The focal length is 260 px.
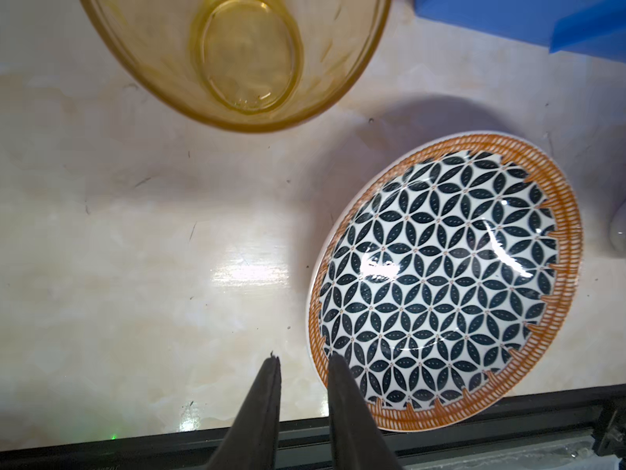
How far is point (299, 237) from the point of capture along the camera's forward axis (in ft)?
0.615

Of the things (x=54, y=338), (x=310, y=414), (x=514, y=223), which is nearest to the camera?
(x=54, y=338)

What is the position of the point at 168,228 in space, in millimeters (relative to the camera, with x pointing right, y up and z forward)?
(-94, 4, 166)

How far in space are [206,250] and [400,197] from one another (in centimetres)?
13.8

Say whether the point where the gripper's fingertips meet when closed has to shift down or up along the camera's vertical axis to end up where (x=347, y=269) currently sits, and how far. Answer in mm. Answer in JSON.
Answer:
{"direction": "up", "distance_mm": 24}

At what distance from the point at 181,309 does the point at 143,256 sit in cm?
4.3

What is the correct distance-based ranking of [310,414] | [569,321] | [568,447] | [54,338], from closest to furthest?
[54,338], [310,414], [569,321], [568,447]

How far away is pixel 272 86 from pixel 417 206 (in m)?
0.125

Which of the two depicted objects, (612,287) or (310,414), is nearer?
(310,414)

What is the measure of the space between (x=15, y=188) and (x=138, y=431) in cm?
18.0

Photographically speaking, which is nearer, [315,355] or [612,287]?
[315,355]

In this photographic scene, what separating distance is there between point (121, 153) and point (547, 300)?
1.038 feet

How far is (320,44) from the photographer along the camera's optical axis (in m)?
0.155

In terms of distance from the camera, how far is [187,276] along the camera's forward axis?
6.98 inches

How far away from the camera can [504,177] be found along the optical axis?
185mm

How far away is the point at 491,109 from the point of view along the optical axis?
0.632 ft

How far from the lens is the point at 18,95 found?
0.427ft

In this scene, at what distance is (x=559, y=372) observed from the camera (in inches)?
11.45

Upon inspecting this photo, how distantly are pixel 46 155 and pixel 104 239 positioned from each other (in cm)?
5.2

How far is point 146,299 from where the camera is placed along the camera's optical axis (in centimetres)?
17.5

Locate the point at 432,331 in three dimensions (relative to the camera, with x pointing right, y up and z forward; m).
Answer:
(0.099, -0.076, 0.229)

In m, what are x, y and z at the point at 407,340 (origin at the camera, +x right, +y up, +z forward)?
(0.078, -0.082, 0.227)

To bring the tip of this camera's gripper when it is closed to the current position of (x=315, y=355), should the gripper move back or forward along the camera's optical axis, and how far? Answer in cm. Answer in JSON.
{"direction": "forward", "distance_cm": 8.0}

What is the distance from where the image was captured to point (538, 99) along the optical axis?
0.198m

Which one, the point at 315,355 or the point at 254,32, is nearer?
the point at 254,32

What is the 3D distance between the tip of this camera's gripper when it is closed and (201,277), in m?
0.112

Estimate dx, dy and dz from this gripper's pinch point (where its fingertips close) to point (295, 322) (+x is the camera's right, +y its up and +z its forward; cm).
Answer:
(-0.9, -1.5, 11.0)
